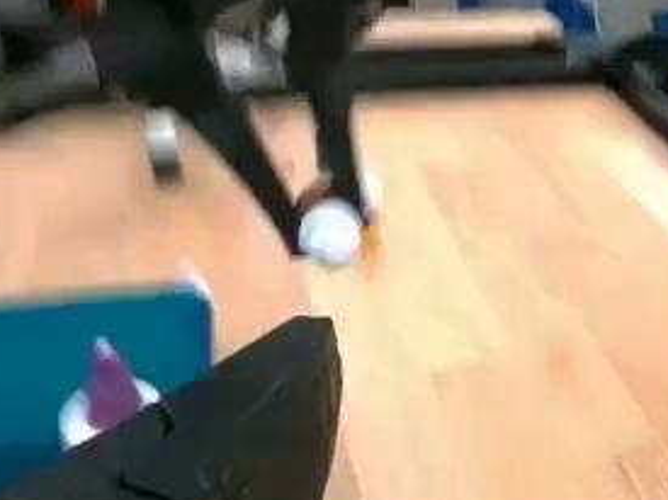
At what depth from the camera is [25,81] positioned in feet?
0.774

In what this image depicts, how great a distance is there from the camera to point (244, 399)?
78mm

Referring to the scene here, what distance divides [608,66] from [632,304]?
0.319m

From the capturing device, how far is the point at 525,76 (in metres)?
0.663

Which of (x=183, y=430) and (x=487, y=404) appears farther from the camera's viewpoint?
(x=487, y=404)

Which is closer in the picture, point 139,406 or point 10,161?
point 139,406

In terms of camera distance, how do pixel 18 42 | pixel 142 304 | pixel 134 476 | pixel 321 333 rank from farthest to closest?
pixel 142 304
pixel 18 42
pixel 321 333
pixel 134 476

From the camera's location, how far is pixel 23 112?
266 millimetres

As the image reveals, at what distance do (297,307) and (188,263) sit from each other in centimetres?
7.2

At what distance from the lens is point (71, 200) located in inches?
20.08

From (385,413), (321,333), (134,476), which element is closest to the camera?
(134,476)

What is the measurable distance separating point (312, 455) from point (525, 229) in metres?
0.415

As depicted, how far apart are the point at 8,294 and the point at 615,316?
1.049 feet

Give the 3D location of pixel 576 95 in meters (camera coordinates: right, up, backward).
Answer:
(0.211, 0.134, -0.654)

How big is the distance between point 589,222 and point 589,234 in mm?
14

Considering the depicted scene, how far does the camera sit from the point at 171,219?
0.494 m

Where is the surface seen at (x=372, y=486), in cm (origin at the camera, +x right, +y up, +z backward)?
(1.7, -9.8, -33.3)

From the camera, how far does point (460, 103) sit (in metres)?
0.633

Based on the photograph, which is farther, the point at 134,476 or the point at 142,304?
the point at 142,304

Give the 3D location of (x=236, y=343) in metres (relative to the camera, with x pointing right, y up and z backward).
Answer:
(-0.046, -0.045, -0.404)

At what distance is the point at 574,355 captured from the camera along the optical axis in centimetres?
39.4

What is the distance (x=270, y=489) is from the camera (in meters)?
0.080

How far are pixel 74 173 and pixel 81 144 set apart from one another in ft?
0.133
